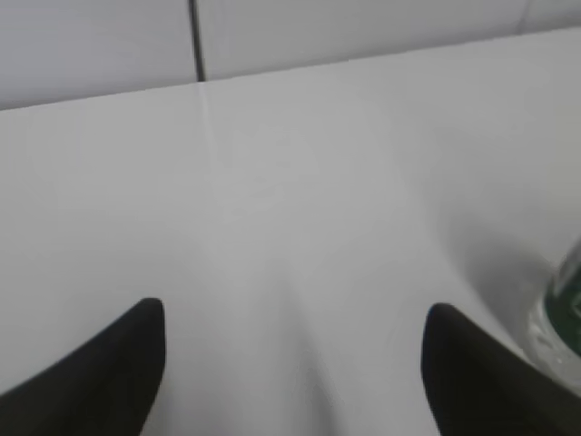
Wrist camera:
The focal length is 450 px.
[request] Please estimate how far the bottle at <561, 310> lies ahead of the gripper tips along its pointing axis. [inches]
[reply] I'd say 3.0 inches.
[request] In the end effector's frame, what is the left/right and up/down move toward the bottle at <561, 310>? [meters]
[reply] You'd move 0.122 meters to the right and 0.048 meters down.
